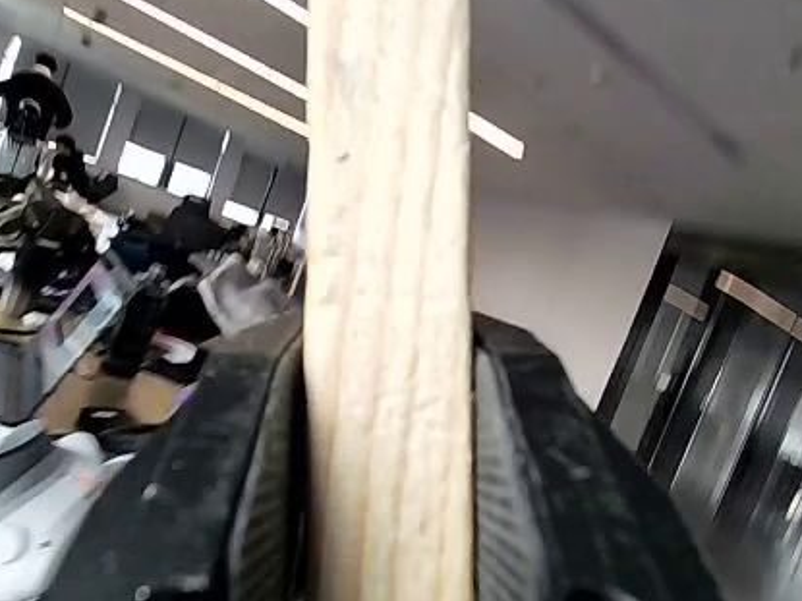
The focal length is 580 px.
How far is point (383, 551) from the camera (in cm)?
7.5
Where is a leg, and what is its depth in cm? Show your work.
Position in the image: (389, 122)
Edge pixels: (306, 295), (468, 295)
Size in pixels = 468 - 306 = 162 px
True size ≈ 2.2 cm
Depth = focal length × true size / size in pixels = 580 × 2.2 / 162 = 7.9 cm
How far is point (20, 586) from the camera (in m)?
0.44
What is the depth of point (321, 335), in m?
0.08
